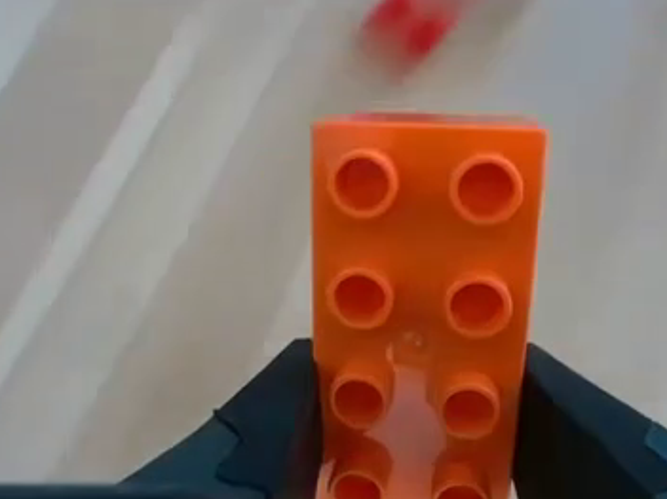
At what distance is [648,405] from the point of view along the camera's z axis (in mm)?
292

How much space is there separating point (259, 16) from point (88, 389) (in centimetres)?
17.5

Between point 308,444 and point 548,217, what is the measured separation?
246 millimetres

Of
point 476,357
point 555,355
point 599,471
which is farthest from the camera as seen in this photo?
point 555,355

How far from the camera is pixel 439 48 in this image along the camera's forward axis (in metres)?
0.296

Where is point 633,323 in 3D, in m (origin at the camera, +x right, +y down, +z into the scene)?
(0.149, 0.037, 0.297)

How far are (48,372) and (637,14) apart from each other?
0.336m

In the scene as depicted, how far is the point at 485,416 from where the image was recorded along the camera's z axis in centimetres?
8.7

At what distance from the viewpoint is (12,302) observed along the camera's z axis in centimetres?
23.8

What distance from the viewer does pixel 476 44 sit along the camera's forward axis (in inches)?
11.86

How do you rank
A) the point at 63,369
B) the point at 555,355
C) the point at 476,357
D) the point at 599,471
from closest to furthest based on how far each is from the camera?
1. the point at 599,471
2. the point at 476,357
3. the point at 63,369
4. the point at 555,355

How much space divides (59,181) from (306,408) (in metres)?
0.206

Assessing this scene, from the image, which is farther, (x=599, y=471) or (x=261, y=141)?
(x=261, y=141)

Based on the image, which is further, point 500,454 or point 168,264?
point 168,264

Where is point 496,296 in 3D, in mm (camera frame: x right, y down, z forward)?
(23, 7, 84)

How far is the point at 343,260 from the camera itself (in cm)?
8.8

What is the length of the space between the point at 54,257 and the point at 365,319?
194 mm

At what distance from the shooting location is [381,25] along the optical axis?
29.1 centimetres

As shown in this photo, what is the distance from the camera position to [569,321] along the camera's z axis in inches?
11.39

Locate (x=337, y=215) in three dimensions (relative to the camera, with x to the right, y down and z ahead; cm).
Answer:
(0.1, -0.5, 8.7)

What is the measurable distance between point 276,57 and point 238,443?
23.6 centimetres

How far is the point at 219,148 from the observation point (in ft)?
0.870
